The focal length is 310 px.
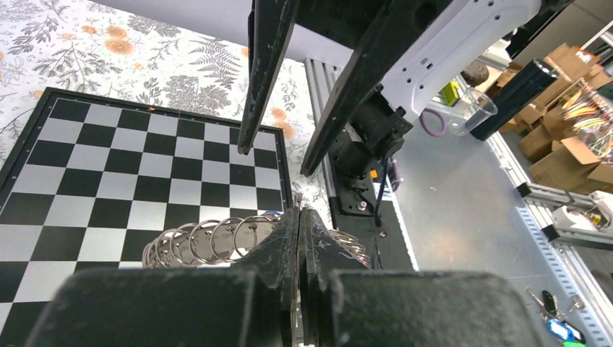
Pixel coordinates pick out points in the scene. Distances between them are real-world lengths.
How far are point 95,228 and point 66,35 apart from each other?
1.178ft

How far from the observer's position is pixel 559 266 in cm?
61.4

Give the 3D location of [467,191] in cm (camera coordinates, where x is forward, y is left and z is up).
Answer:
(64.4, -33.2, -3.0)

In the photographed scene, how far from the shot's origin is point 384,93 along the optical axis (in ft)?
1.387

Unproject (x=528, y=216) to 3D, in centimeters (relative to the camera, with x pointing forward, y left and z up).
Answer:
(67.8, -48.6, -8.7)

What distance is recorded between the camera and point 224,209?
38.2 centimetres

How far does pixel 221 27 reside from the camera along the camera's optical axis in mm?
643

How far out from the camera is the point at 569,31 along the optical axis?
3.239m

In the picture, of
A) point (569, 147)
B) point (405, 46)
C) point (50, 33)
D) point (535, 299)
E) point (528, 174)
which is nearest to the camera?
point (405, 46)

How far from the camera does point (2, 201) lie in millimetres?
297

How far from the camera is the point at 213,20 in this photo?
629mm

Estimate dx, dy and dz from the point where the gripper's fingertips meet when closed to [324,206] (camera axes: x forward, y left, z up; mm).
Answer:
(327, -27, -26)

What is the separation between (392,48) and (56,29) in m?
0.589

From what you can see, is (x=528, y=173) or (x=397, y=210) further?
(x=528, y=173)

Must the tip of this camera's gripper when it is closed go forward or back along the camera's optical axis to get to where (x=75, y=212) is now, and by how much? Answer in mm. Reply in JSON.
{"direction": "forward", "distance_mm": 166}

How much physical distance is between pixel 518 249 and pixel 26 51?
0.880 metres

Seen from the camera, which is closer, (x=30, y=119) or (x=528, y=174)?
(x=30, y=119)

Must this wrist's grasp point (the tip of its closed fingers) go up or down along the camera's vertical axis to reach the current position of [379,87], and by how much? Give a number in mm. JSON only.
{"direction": "up", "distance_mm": 141}

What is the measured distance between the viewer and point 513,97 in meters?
0.714

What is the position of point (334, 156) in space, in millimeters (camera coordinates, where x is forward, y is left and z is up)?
(530, -45, 35)

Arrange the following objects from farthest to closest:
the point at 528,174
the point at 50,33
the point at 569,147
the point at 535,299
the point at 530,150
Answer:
the point at 530,150 > the point at 528,174 > the point at 569,147 > the point at 535,299 > the point at 50,33

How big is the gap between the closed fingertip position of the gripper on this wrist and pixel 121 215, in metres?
0.269

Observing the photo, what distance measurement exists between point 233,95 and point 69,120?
0.806 feet

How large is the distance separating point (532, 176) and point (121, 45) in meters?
3.148

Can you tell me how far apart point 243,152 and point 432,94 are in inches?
13.67

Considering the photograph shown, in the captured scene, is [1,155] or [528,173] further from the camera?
[528,173]

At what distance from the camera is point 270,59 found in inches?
4.67
